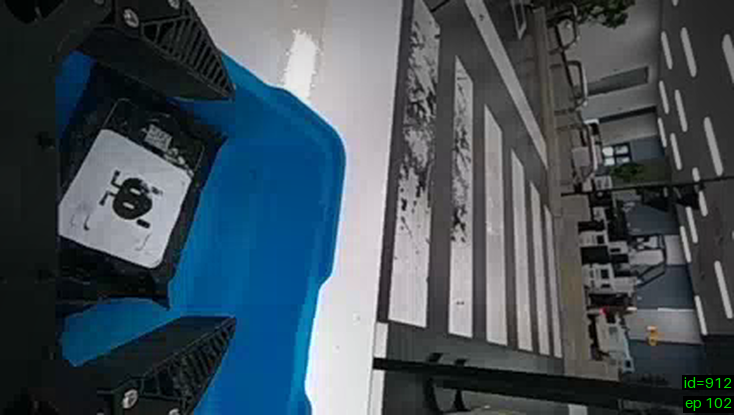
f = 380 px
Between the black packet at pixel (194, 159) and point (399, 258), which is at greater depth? point (399, 258)
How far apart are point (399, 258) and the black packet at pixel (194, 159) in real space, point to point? 1.80 m
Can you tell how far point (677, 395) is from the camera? 1.01 m
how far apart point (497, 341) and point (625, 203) 5.24 m
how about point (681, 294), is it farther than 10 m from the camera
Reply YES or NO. NO
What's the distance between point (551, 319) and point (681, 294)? 2.99 m
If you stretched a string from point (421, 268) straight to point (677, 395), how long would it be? 1.30 m
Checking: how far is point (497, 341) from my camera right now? 3.13 m
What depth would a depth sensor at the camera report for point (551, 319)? 4.97 m
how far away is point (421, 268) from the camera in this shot 2.19 m
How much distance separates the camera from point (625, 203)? 6.78 m
